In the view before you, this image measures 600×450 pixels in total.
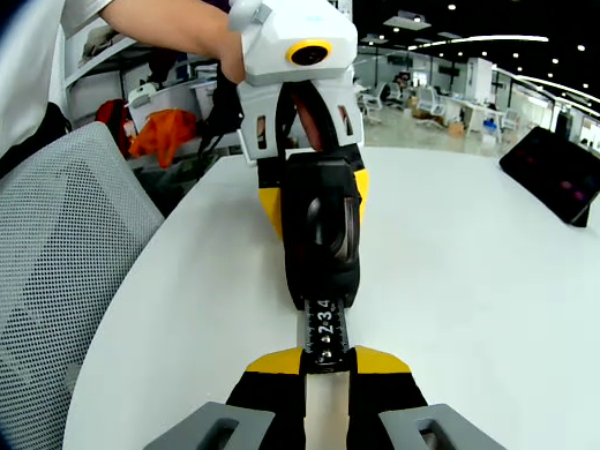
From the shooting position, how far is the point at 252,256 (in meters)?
0.220

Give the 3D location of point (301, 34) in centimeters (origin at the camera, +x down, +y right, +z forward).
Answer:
(-10.3, -0.3, 10.2)

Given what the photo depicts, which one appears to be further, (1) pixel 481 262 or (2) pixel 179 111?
(2) pixel 179 111

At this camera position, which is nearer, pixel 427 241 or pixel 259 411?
pixel 259 411

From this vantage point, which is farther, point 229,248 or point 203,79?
point 203,79

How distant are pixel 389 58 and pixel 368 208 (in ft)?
19.522

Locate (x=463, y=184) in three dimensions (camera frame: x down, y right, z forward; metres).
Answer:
(-0.068, 0.262, 0.327)

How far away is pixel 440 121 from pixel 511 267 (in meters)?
4.604

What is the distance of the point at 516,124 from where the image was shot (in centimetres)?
320.7

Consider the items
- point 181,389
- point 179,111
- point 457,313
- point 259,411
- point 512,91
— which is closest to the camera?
point 259,411

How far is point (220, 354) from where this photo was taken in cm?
13.8

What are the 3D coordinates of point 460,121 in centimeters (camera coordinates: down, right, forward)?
(-186.2, 278.7, 334.9)

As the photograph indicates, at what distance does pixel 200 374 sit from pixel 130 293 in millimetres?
114

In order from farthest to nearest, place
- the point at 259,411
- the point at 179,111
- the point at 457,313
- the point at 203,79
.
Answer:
the point at 203,79, the point at 179,111, the point at 457,313, the point at 259,411

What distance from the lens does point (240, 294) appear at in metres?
0.183

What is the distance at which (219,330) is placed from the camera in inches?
6.10

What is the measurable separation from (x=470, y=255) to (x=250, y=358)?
0.212 metres

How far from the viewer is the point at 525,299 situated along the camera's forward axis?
0.447ft

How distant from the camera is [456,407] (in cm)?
8.9

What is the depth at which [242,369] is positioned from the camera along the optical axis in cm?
13.0

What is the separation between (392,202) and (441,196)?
7.8 centimetres

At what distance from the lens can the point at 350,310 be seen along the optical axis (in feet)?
0.539

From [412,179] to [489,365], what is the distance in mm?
294
